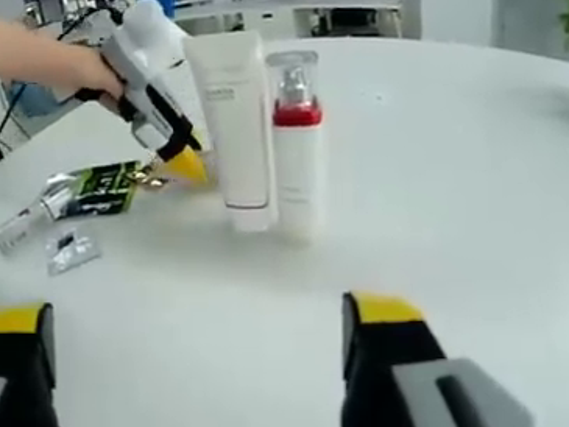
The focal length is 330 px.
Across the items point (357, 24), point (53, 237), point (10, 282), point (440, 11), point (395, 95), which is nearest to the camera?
point (10, 282)

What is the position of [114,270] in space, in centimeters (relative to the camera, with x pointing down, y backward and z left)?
(6.0, -28.2, 15.9)

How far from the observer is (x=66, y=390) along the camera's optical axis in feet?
0.599

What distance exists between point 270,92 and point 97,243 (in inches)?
9.36

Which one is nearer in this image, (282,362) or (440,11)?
(282,362)

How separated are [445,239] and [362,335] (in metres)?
0.247

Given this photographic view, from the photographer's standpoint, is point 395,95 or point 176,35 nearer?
point 176,35

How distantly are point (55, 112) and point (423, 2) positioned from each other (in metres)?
3.716

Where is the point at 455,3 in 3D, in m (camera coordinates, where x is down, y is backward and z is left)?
(-1.504, -1.960, -1.505)

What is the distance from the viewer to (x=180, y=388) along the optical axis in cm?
19.9

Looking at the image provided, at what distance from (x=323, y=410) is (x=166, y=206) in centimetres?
27.5

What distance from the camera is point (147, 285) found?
27.0cm

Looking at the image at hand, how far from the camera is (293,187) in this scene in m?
0.267

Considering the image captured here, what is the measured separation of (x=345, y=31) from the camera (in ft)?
9.129

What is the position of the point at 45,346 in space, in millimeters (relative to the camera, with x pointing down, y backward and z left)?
(46, -77, 69)

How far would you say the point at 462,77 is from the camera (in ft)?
2.122

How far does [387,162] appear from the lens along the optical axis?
402 mm

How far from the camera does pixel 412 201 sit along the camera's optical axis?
1.127 feet

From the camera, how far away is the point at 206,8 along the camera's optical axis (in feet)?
8.447

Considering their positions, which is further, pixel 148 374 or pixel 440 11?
pixel 440 11

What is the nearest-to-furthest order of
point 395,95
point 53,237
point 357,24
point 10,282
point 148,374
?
point 148,374, point 10,282, point 53,237, point 395,95, point 357,24

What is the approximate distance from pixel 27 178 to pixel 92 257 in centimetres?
27.7

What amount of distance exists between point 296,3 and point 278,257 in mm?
2529
